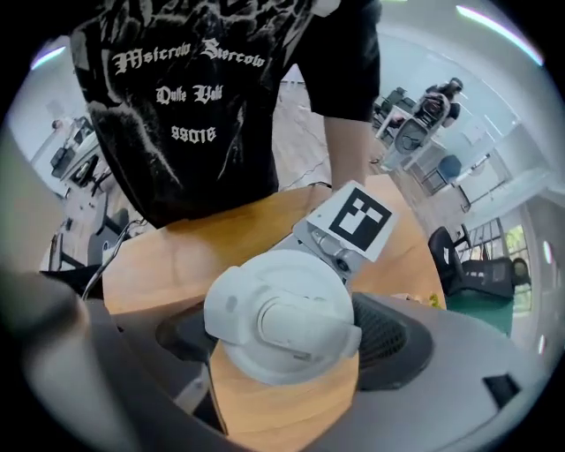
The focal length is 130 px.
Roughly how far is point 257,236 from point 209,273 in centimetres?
12.3

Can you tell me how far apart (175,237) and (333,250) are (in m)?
0.323

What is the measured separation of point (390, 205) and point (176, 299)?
620mm

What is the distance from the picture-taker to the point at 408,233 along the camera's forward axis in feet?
1.081

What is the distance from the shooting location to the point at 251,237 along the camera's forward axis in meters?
0.275

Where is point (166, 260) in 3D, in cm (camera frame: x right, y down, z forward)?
(-26.1, 7.3, 23.1)

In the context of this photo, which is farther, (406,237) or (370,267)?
(406,237)

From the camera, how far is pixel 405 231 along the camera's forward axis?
33.0cm

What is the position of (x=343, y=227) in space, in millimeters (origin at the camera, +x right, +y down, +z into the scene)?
(63, 0, 136)

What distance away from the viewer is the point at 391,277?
272 millimetres

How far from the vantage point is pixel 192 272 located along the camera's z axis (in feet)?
0.761

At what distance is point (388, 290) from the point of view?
0.259 m

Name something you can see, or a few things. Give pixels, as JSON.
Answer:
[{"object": "white lid", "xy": [281, 320]}]

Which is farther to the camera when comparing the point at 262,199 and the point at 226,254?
the point at 262,199

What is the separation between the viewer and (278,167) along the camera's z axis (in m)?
1.415

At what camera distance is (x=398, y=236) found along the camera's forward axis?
12.61 inches

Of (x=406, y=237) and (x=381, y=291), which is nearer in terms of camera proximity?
(x=381, y=291)

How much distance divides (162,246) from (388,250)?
21.95 inches
